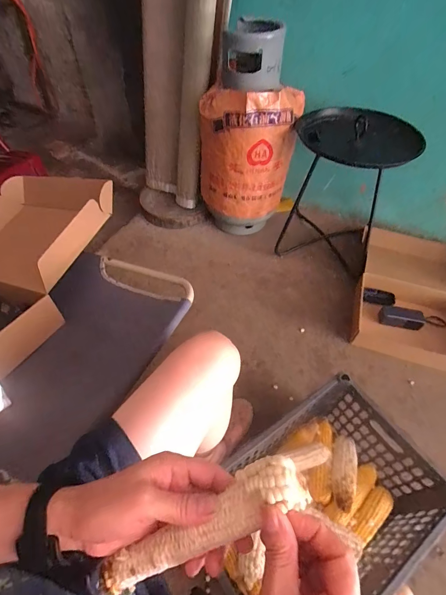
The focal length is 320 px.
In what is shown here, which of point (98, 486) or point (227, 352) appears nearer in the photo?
point (98, 486)

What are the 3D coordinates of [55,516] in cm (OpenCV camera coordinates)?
(-13.3, 17.3, 25.5)

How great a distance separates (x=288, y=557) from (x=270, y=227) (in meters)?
1.202

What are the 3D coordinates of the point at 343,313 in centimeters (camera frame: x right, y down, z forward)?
(41.2, 5.3, 110.6)

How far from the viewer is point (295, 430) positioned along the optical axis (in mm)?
825

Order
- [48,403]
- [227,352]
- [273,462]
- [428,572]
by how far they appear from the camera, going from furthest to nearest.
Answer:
[428,572], [48,403], [227,352], [273,462]

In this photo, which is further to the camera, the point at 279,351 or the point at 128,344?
the point at 279,351

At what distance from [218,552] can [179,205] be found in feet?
4.220

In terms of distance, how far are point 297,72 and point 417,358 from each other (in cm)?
117.7

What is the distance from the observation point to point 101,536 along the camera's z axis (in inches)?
9.85

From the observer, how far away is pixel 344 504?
0.676m

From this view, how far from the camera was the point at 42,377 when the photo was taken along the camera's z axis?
0.644 meters

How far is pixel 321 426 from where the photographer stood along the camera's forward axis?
32.48 inches

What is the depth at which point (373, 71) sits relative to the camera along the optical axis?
1201 millimetres

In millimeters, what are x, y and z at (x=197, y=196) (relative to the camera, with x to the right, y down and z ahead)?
(-108, -425, 1364)

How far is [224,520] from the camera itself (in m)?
0.252

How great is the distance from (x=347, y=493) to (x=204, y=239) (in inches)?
38.53

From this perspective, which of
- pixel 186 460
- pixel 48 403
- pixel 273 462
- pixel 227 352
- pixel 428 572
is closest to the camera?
pixel 273 462

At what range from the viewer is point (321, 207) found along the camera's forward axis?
59.41 inches

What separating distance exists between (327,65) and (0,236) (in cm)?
132.6

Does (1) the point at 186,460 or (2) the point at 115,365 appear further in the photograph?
(2) the point at 115,365

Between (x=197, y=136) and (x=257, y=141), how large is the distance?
32.1cm

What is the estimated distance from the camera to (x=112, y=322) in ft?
2.269
